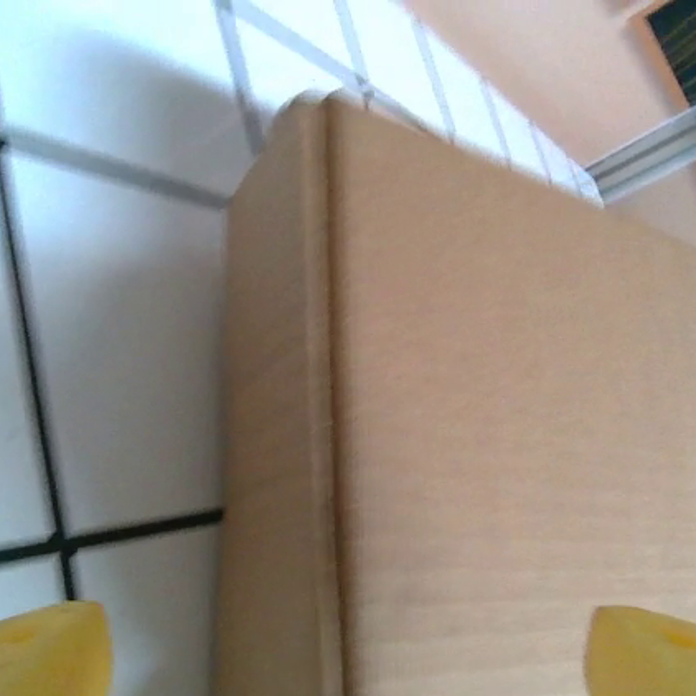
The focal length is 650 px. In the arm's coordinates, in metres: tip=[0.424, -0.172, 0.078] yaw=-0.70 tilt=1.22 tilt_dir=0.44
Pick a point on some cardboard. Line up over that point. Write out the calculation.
Cardboard: pixel (515, 413)
Spot straight below the gripper: (91, 685)
Offset right in the image ≈ 0.058 m
Offset up in the image ≈ 0.062 m
Image right, in the arm's axes = (cos(yaw), sin(yaw)) = (cos(-0.70), sin(-0.70)) = (0.765, -0.644)
Image up, in the arm's axes = (-sin(yaw), cos(yaw)) = (0.644, 0.765)
Move = offset right × image right + offset up × image up = 0.058 × (0.765, -0.644) + 0.062 × (0.644, 0.765) = (0.084, 0.010) m
Target = tip + move = (0.424, -0.172) + (0.084, 0.010) = (0.508, -0.162) m
Length of the move = √(0.084² + 0.010²) = 0.085 m
Lined up to begin with (within 0.02 m)? 0.085 ≥ 0.02, so no
